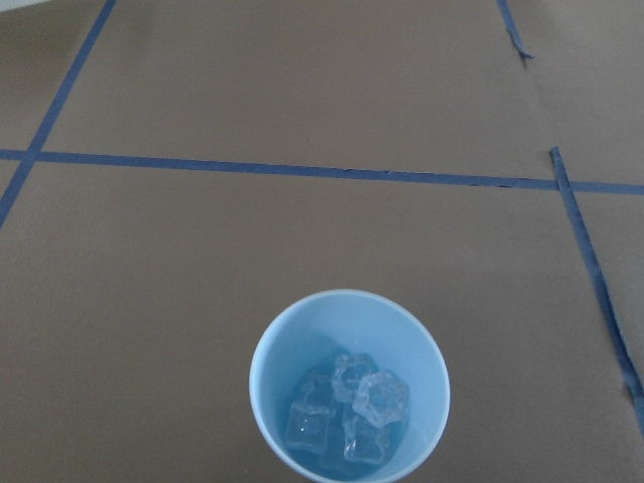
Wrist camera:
[INFO] Euclidean distance the surface at 601,211 to the surface at 592,362: 12.1 centimeters
[INFO] the surface at 356,43 → the surface at 539,313 length: 29.3 centimeters
[INFO] the surface at 548,216/the surface at 356,43 farther from lens: the surface at 356,43
[INFO] the surface at 601,211 depth: 34.0 centimeters
[INFO] the surface at 208,358 z distance from camera: 26.7 centimeters
[INFO] Euclidean distance the surface at 548,216 to the surface at 643,388: 12.5 centimeters
